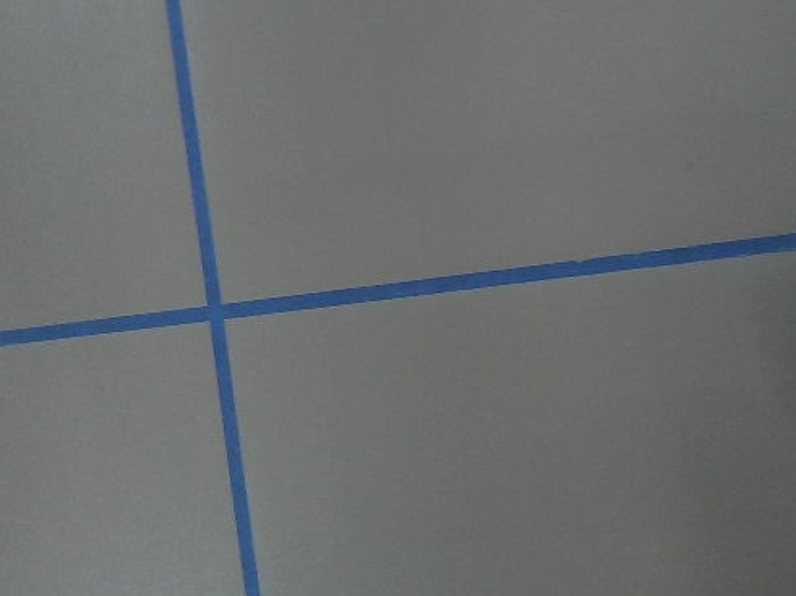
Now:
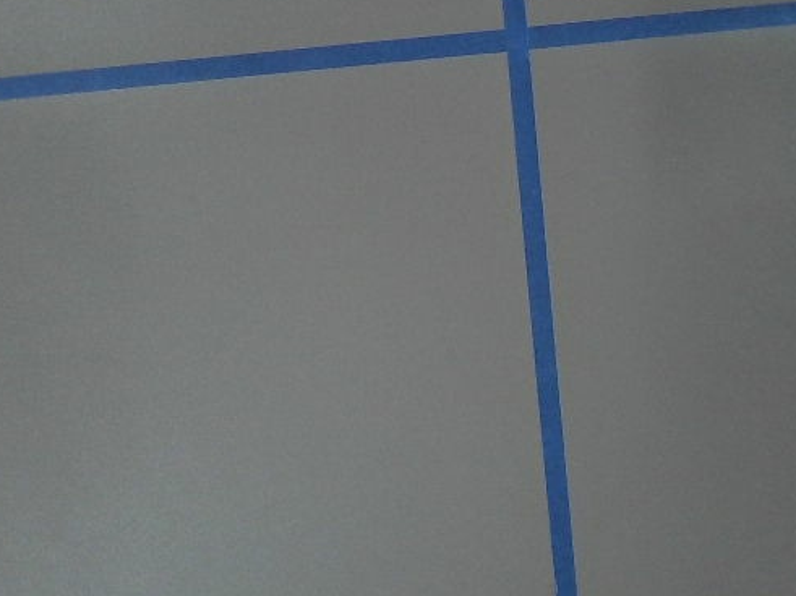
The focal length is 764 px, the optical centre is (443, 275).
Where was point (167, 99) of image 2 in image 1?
[2, 350]
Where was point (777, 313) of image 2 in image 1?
[422, 505]
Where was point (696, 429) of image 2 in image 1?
[367, 591]
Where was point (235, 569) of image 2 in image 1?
out of view
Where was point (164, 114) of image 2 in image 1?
[0, 360]
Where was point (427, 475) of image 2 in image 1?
out of view
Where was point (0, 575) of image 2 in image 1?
out of view
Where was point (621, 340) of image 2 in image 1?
[310, 523]
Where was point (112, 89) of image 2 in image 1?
out of view
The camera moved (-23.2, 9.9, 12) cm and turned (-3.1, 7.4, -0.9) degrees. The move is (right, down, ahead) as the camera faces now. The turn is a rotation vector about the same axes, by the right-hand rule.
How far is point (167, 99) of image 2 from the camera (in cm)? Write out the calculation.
Match in image 1: (2, 350)
Lens distortion: small
Without the rotation = (2, 350) rotated by (3.1, -7.4, 0.9) degrees = (-140, 305)
Parallax in x = -140 − 167 = -307 px
Pixels from centre = -140 − 443 = -583 px
Depth = (focal length × move right − pixels from centre × move ahead) / parallax = (764 × (-23.2) − (-583) × 12) / (-307) = (-17724.8 − (-6996)) / (-307) = -10728.8 / (-307) = 34.9 cm
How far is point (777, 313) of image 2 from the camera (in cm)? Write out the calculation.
Match in image 1: (422, 505)
Lens distortion: small
Without the rotation = (422, 505) rotated by (3.1, -7.4, 0.9) degrees = (320, 462)
Parallax in x = 320 − 777 = -457 px
Pixels from centre = 320 − 443 = -123 px
Depth = (focal length × move right − pixels from centre × move ahead) / parallax = (764 × (-23.2) − (-123) × 12) / (-457) = (-17724.8 − (-1476)) / (-457) = -16248.8 / (-457) = 35.6 cm
